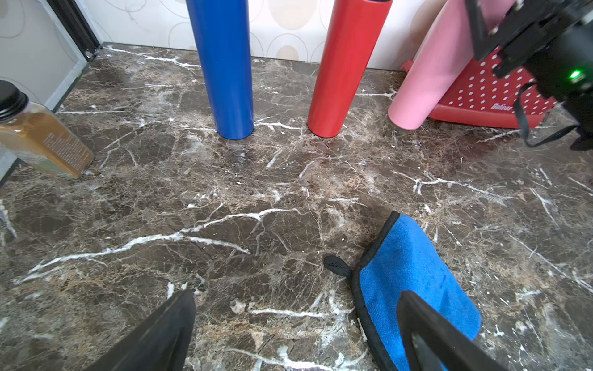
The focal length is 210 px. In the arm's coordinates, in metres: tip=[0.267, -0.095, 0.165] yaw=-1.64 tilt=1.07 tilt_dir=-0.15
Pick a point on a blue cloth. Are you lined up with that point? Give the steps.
Blue cloth: at (406, 266)
Going straight down, the gripper lands at: (273, 321)
Error right in the picture ≈ 0.136 m
Error up in the picture ≈ 0.046 m
Picture right, in the arm's axes = (cos(yaw), sin(yaw)) = (cos(-1.64), sin(-1.64)) = (-0.069, -0.998)
Picture up, in the arm's axes = (-sin(yaw), cos(yaw)) = (0.998, -0.069)
Move = error right × picture right + error up × picture up = 0.136 × (-0.069, -0.998) + 0.046 × (0.998, -0.069) = (0.037, -0.139) m
Goal = tip + move = (0.267, -0.095) + (0.037, -0.139) = (0.304, -0.234) m
Length of the move = √(0.037² + (-0.139)²) = 0.144 m
Lined up (within 0.02 m)? 0.144 ≥ 0.02, so no
